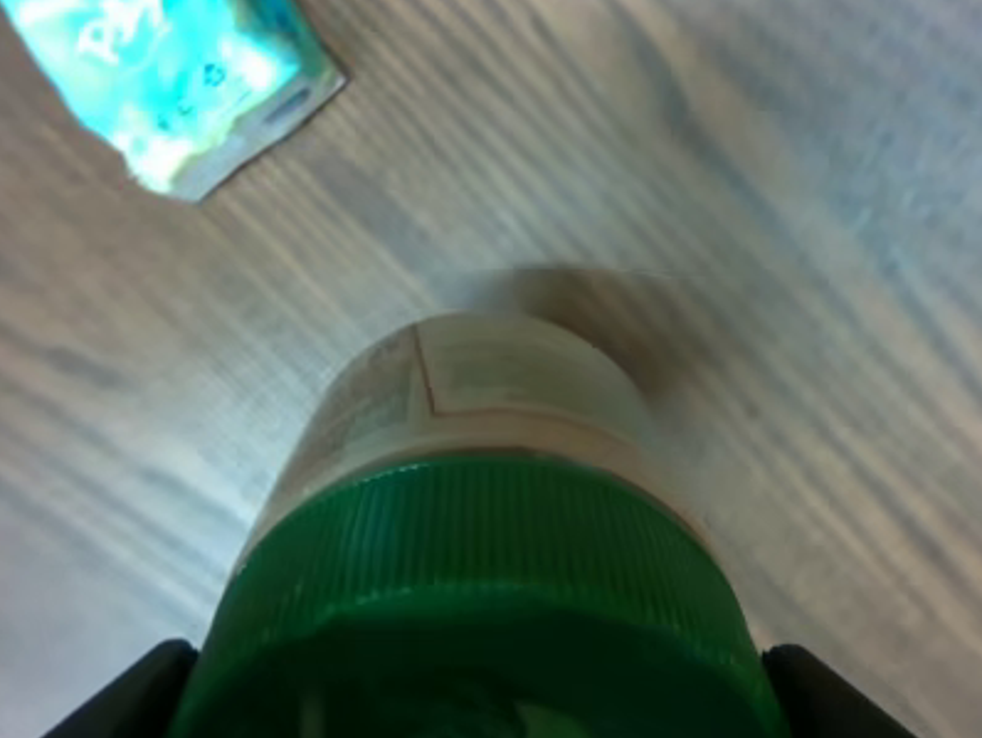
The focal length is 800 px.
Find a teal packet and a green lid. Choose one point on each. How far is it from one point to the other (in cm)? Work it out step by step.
Teal packet: at (171, 40), depth ≈ 16.5 cm
Green lid: at (477, 586), depth ≈ 7.0 cm
Gap across the image ≈ 11.2 cm
Depth gap = 16.5 - 7.0 = 9.5 cm
Total distance = √(gap across the image² + depth gap²) = √(11.2² + 9.5²) = 14.7 cm
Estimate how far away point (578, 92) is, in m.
0.18
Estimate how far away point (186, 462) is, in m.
0.23
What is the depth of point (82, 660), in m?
0.26
